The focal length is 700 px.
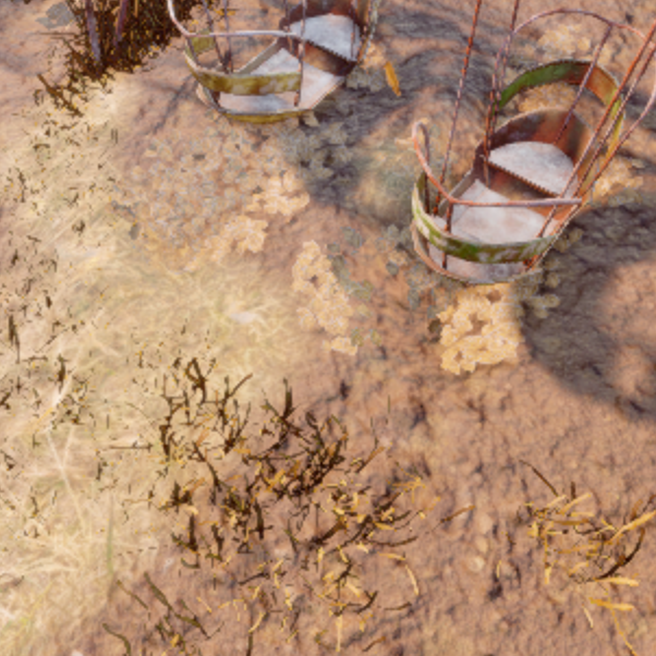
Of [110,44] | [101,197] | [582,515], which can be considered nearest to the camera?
[582,515]

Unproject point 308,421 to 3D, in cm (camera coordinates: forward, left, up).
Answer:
(486, 14, -61)

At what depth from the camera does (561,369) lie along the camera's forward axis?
5467 mm

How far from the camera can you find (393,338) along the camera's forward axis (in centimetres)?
575

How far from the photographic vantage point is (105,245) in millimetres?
5966

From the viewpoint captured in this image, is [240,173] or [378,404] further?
[240,173]

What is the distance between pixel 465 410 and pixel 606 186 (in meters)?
2.67

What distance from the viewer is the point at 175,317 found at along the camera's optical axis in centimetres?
581

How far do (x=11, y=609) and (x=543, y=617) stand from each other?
131 inches

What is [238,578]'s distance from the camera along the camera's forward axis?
4710 mm

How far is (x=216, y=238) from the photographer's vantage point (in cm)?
623

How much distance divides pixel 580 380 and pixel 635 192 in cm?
204

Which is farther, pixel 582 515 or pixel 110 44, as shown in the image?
pixel 110 44

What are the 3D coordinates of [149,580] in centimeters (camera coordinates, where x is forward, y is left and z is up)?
(453, 112, -153)

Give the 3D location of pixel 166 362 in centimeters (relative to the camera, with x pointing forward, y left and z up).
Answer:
(549, 127, -24)

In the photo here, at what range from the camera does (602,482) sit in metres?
4.95

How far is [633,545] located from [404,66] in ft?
16.0

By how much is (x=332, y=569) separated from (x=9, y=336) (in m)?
2.94

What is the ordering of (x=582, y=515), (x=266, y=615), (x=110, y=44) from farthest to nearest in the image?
(x=110, y=44) → (x=582, y=515) → (x=266, y=615)

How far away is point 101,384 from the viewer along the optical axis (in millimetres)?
5336

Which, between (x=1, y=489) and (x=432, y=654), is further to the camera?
(x=1, y=489)

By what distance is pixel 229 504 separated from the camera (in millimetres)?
4589

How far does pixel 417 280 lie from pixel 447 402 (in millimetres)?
1193
